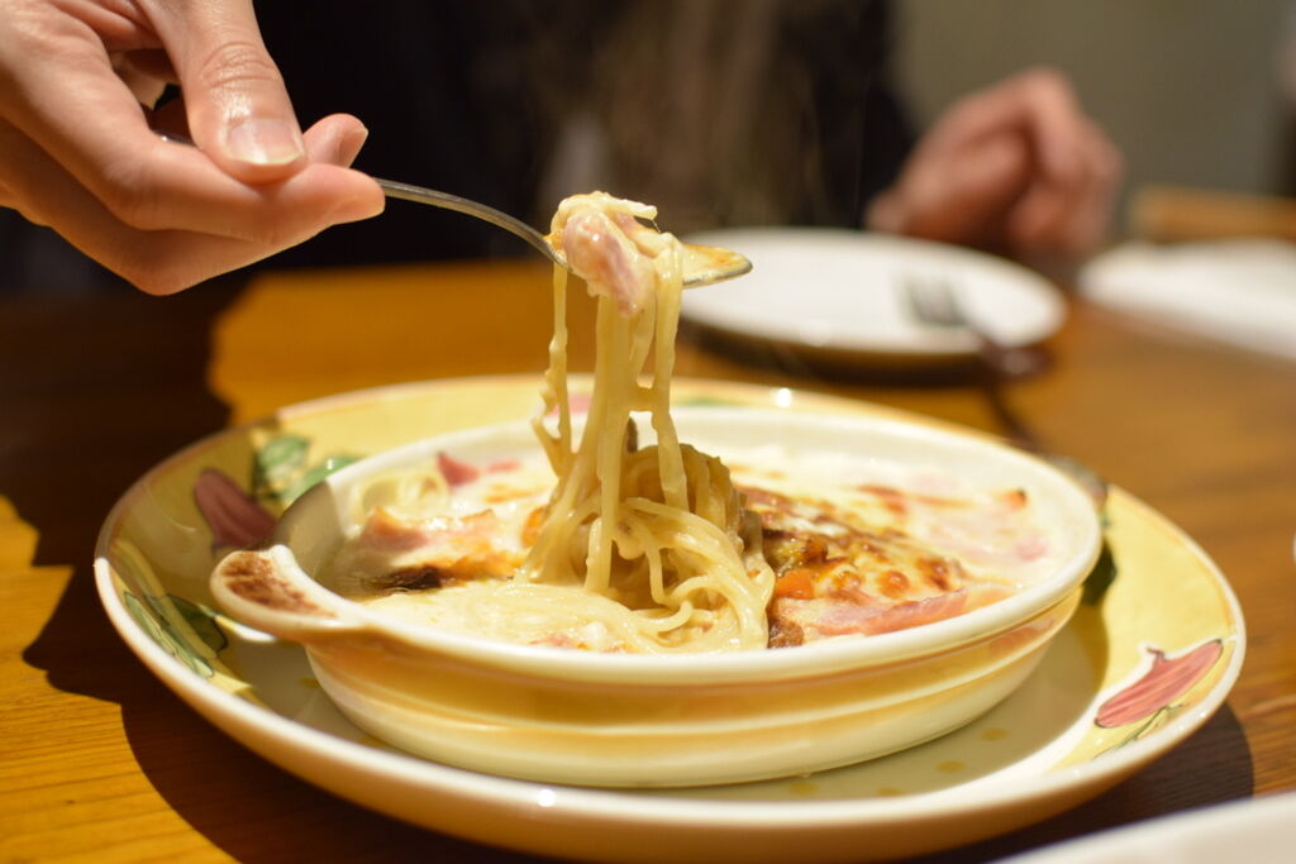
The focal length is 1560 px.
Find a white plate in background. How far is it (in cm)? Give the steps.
Pixel: (867, 292)
Edges: (686, 292), (1065, 306)
Span in pixels = sqrt((1065 - 686)^2 + (306 - 292)^2) = 379 px
Actual span: about 14.9 cm
Distance from the camera = focal length * actual span / span in pixels = 1560 * 14.9 / 379 = 61.3 cm
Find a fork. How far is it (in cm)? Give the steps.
Pixel: (994, 373)
Edges: (916, 277), (1100, 507)
Span in pixels = sqrt((1100 - 916)^2 + (507 - 277)^2) = 295 px
Actual span: about 10.2 cm
Distance from the camera = focal length * actual span / span in pixels = 1560 * 10.2 / 295 = 53.9 cm
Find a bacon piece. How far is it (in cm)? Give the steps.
Pixel: (608, 259)
Edges: (573, 215), (643, 305)
Span in pixels = sqrt((643 - 573)^2 + (305 - 215)^2) = 114 px
Actual span: about 2.5 cm
Distance from the camera = focal length * actual span / span in pixels = 1560 * 2.5 / 114 = 34.2 cm
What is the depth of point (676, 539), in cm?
34.5
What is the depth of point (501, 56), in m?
0.814
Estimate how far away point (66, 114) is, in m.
0.326
